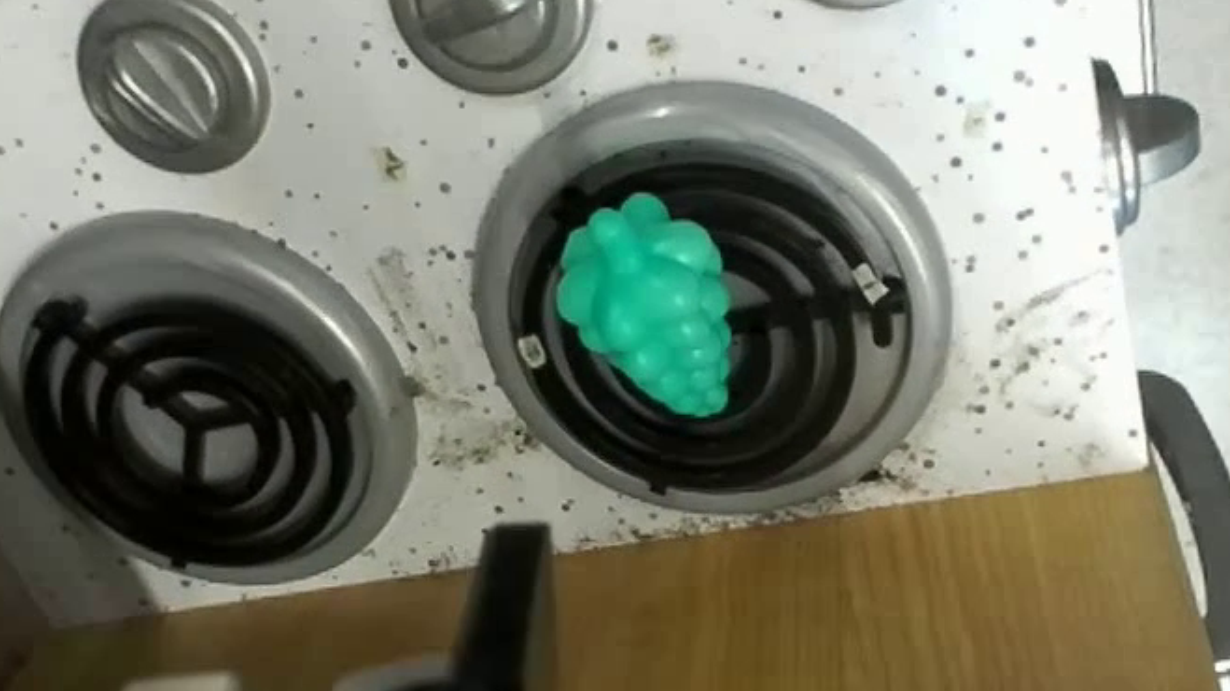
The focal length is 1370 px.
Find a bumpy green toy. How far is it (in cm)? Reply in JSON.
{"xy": [644, 296], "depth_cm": 32.1}
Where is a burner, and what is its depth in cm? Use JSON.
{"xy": [753, 165], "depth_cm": 35.5}
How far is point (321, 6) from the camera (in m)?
0.359
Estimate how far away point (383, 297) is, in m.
0.401
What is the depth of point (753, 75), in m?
0.353
